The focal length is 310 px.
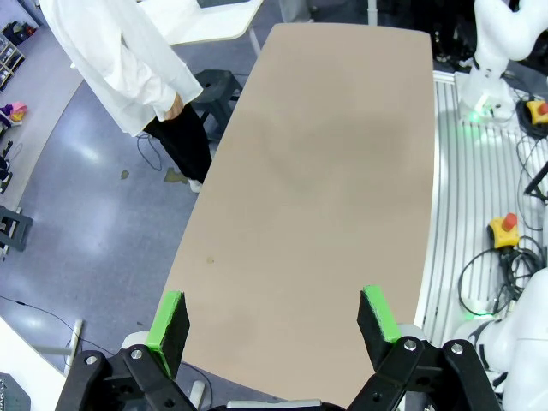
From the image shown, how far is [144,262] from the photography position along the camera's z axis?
184.7 centimetres

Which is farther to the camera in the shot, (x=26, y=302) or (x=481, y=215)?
(x=26, y=302)

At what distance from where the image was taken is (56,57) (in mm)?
3674

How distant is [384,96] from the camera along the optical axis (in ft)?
2.713

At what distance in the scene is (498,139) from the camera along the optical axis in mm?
827

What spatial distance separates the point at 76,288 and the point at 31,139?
7.586 feet

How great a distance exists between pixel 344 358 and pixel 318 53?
919 millimetres

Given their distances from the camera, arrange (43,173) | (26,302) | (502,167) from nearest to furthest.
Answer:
1. (502,167)
2. (26,302)
3. (43,173)

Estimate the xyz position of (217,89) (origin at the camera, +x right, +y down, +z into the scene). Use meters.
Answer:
(-0.318, -0.699, 1.675)

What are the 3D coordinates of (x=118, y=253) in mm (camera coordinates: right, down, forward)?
(-1052, 291, 1920)

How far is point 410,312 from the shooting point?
0.598 meters

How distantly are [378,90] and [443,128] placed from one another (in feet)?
0.902

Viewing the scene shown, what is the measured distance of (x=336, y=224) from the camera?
2.347ft

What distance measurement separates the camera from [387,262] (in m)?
0.652

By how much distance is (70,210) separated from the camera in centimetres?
220.7

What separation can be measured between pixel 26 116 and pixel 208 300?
4.366 m

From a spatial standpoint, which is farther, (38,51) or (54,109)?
(38,51)

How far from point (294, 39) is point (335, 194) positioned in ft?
2.121

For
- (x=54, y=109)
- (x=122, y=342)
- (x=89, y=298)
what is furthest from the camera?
(x=54, y=109)

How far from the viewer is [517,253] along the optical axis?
662 millimetres

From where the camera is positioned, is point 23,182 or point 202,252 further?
point 23,182

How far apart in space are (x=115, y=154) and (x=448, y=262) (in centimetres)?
243.4

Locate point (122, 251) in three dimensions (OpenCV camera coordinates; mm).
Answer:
(-1015, 272, 1919)
